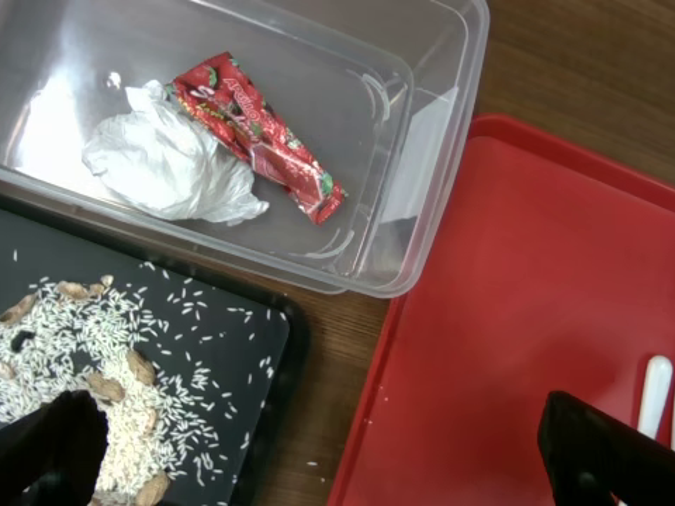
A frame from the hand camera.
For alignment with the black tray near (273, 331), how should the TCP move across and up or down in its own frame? Left: 3.4 cm, then down: 11.9 cm.
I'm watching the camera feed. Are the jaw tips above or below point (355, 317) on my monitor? Below.
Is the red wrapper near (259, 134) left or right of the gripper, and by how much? Left: 4.4 cm.
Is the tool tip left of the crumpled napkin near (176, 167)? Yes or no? No.
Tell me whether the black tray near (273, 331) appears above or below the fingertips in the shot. Above.
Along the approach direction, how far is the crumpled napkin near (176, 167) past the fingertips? 20.3 cm.
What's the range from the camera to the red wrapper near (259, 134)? 31.7 cm.
